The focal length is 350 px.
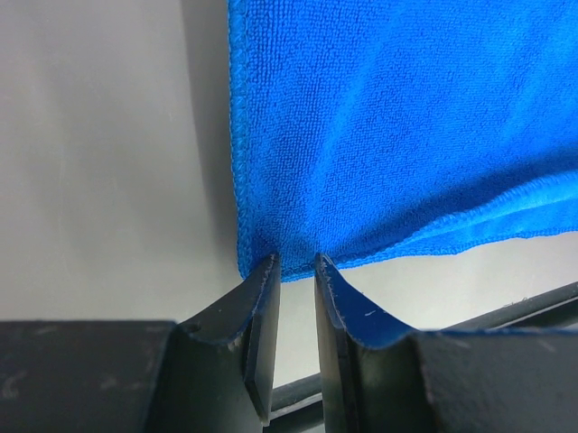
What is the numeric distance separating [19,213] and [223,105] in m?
0.075

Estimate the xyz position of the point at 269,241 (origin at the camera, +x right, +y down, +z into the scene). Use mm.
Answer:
(-10, 10, 146)

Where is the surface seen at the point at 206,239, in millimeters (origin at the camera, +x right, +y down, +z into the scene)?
(-34, 9, 139)

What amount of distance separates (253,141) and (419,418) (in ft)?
0.354

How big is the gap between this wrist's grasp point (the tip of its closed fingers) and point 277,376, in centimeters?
7.4

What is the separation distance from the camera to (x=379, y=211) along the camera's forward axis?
6.40 inches

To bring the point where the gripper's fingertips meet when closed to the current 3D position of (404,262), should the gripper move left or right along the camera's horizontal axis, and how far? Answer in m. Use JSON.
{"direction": "right", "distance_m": 0.057}

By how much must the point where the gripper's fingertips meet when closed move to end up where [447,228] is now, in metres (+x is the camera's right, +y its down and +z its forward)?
(0.075, -0.013, 0.025)

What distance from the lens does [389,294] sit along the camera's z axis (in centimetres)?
19.1

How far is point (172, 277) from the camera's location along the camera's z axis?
14.0 centimetres

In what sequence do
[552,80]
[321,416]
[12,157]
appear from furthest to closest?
1. [321,416]
2. [552,80]
3. [12,157]

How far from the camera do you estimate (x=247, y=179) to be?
13.0cm

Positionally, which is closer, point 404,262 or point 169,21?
point 169,21

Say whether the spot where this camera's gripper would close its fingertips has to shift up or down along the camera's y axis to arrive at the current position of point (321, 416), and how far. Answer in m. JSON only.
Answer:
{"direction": "down", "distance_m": 0.102}

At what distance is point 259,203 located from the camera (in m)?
0.137

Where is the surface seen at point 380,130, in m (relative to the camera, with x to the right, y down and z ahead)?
(0.036, -0.036, 0.146)

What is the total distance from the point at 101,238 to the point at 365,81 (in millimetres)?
113

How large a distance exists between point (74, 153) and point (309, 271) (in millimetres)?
100

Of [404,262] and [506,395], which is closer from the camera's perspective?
[506,395]

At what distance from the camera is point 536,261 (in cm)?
23.1

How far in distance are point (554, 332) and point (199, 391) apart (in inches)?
1.54

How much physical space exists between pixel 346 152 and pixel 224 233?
2.32 inches

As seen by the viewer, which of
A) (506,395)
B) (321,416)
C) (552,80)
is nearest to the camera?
(506,395)

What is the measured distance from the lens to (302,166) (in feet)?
0.449

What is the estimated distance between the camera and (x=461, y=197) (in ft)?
0.580

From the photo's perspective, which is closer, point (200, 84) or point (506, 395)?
point (506, 395)

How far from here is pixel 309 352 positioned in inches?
7.31
